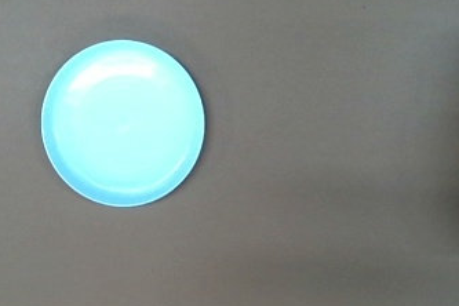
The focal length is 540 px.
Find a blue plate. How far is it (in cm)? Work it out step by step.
Pixel: (121, 109)
Edge pixels: (122, 40), (122, 206)
Size in pixels = 206 - 40 = 166 px
True size ≈ 18.4 cm
Distance from the camera = focal length × true size / size in pixels = 540 × 18.4 / 166 = 59.9 cm
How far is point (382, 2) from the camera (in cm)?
56.6
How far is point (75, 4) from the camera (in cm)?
59.4
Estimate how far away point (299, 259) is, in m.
0.625
